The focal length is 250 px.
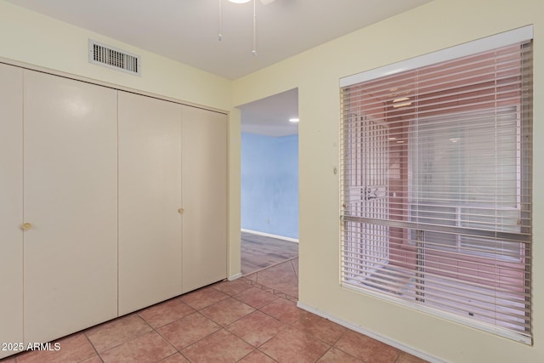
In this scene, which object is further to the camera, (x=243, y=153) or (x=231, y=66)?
(x=243, y=153)

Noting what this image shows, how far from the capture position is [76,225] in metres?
2.10

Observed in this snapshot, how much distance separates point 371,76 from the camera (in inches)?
81.2

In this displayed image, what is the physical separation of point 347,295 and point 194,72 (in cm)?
277

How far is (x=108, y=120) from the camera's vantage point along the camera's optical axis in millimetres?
2262

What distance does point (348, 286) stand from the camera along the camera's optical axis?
7.29ft

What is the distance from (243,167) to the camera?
6570mm

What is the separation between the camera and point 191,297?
2.76 m

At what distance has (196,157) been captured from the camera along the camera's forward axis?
9.55 ft

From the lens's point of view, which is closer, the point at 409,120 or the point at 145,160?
the point at 409,120

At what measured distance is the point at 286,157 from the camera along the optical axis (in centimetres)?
558

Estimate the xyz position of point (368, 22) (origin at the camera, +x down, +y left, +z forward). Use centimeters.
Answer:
(-127, -77, 202)

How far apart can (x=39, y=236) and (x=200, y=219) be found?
139 cm

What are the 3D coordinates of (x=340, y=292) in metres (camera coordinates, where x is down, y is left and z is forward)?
(0.99, -0.61, 2.25)

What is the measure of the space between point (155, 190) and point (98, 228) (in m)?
0.58

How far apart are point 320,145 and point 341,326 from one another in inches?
63.4

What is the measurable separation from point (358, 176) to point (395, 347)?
4.43ft

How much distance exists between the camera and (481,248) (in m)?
1.66

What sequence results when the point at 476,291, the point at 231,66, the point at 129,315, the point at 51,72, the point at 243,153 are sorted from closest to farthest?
the point at 476,291, the point at 51,72, the point at 129,315, the point at 231,66, the point at 243,153

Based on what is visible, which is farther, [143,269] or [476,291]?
[143,269]

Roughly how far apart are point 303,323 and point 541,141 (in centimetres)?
211

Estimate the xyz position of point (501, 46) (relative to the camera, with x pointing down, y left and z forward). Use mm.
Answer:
(-827, -1407, 1555)

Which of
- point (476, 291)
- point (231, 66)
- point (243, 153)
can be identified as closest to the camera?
point (476, 291)
